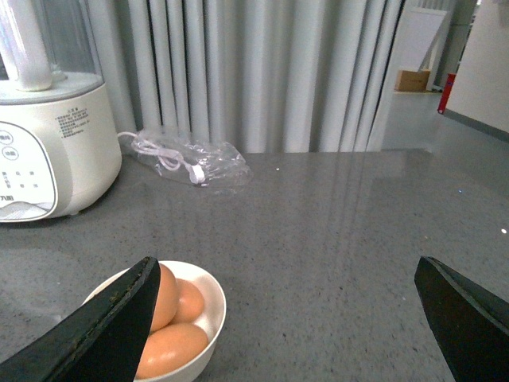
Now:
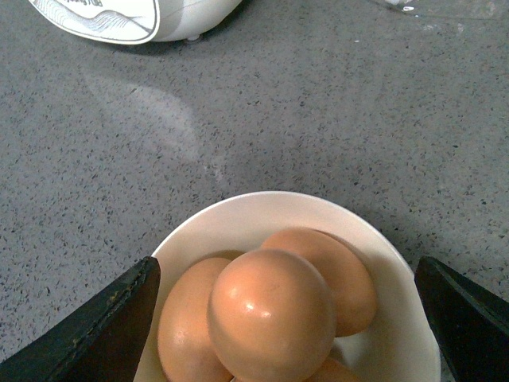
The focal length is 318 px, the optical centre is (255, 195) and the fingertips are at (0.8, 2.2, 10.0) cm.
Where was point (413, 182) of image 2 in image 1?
[219, 258]
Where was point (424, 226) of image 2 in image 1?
[227, 275]
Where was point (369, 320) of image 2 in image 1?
[201, 308]
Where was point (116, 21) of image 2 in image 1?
[21, 208]
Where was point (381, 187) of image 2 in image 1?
[203, 264]
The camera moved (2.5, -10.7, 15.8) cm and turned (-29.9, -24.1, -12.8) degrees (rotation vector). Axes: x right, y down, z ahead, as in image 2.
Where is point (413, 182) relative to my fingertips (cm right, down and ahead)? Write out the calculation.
Same point in image 1: (219, 258)
Lens distortion: small
With the camera's turn undone = (219, 258) rotated by (29.9, 24.1, 12.8) degrees = (365, 91)
Shift in y = 91 − 182 = -91 px
Pixels from centre = 91 − 195 = -104 px
Depth = (focal length × move down − pixels from centre × move ahead) / shift = (318 × (-10.7) − (-104) × 15.8) / (-91) = (-3402.6 − (-1643.2)) / (-91) = -1759.4 / (-91) = 19.3 cm
Right of the camera = (x − centre x) × depth / focal length = (413 − 255) × 19.3 / 318 = 9.6 cm
Down from the camera = (y − centre y) × depth / focal length = (182 − 195) × 19.3 / 318 = -0.8 cm
Offset = (right, down, depth) − fingertips = (9.6, -0.8, 19.3) − (0.8, 2.2, 10.0) = (8.8, -3.0, 9.3) cm
Between the fingers? no
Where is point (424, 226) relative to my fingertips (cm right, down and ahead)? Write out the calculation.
Same point in image 1: (227, 275)
Lens distortion: small
With the camera's turn undone = (227, 275) rotated by (29.9, 24.1, 12.8) degrees = (369, 111)
Shift in y = 111 − 226 = -115 px
Pixels from centre = 111 − 195 = -84 px
Depth = (focal length × move down − pixels from centre × move ahead) / shift = (318 × (-10.7) − (-84) × 15.8) / (-115) = (-3402.6 − (-1327.2)) / (-115) = -2075.4 / (-115) = 18.0 cm
Right of the camera = (x − centre x) × depth / focal length = (424 − 255) × 18.0 / 318 = 9.6 cm
Down from the camera = (y − centre y) × depth / focal length = (226 − 195) × 18.0 / 318 = 1.8 cm
Offset = (right, down, depth) − fingertips = (9.6, 1.8, 18.0) − (0.8, 2.2, 10.0) = (8.8, -0.4, 8.0) cm
Between the fingers? no
